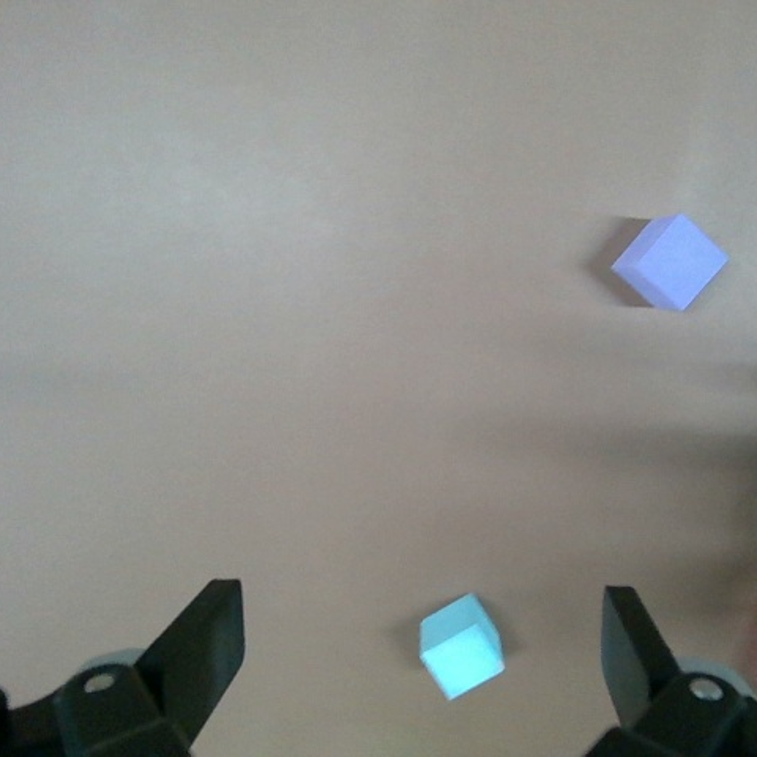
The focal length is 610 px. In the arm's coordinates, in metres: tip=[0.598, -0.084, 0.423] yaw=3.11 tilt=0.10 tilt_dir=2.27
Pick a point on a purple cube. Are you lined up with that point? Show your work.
Purple cube: pixel (669, 264)
Where the gripper would land: (421, 377)
Offset right in the picture ≈ 0.215 m
Offset up in the picture ≈ 0.102 m
Picture right, in the arm's axes = (cos(yaw), sin(yaw)) = (cos(3.11), sin(3.11)) = (-1.000, 0.032)
Picture up, in the arm's axes = (-sin(yaw), cos(yaw)) = (-0.032, -1.000)
Move = offset right · picture right + offset up · picture up = 0.215 · (-1.000, 0.032) + 0.102 · (-0.032, -1.000) = (-0.218, -0.095) m
Target = tip + move = (0.598, -0.084) + (-0.218, -0.095) = (0.380, -0.179) m
Distance to move = √((-0.218)² + (-0.095)²) = 0.238 m
Lined up (within 0.02 m)? 0.238 ≥ 0.02, so no
